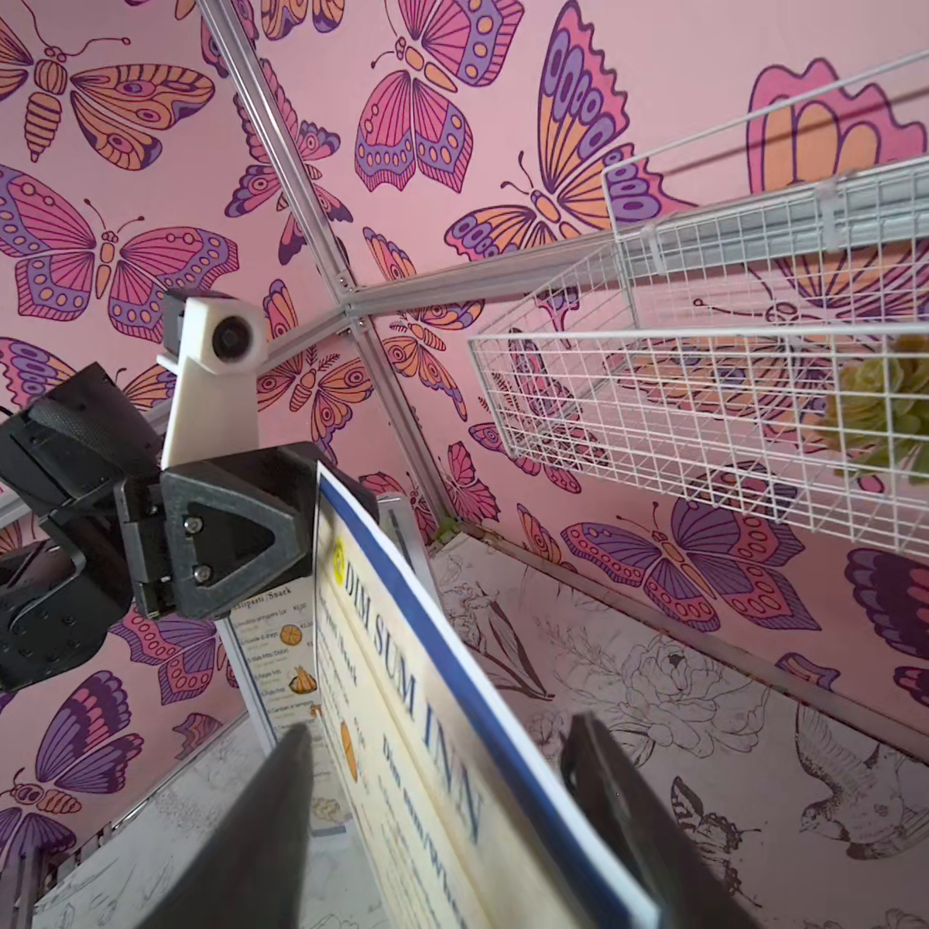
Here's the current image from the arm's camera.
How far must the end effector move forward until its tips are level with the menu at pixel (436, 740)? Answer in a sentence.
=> The approach-axis offset between the TCP and the menu at pixel (436, 740) is 1.3 centimetres.
